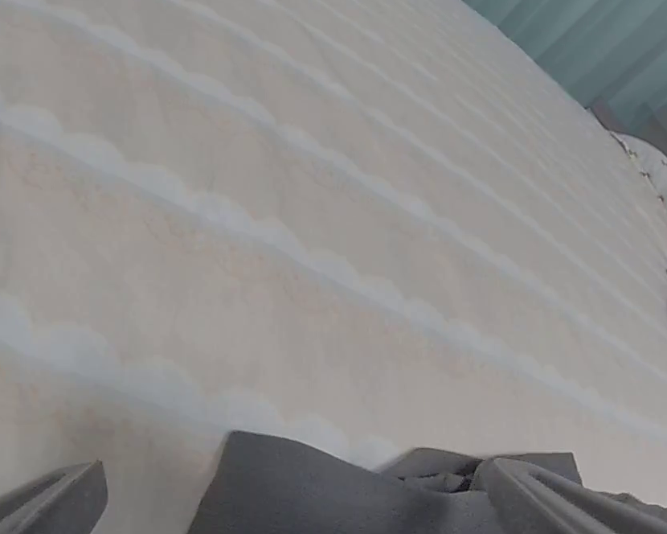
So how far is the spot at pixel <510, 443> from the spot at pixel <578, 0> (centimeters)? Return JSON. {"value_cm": 168.9}
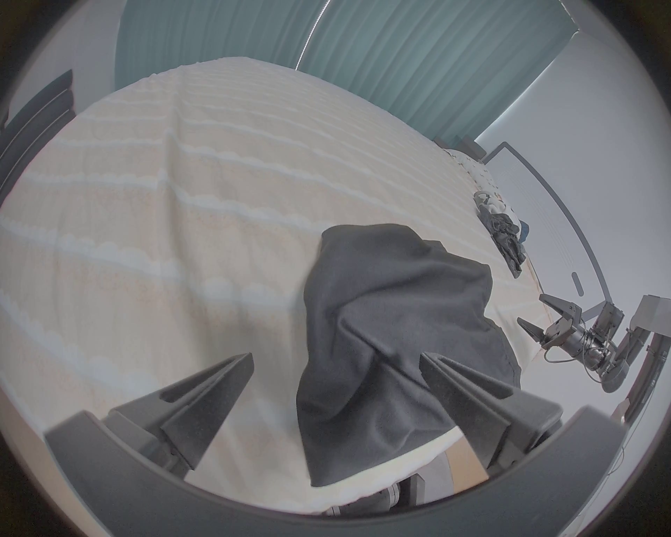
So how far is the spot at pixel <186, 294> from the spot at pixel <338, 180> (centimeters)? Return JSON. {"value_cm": 21.7}
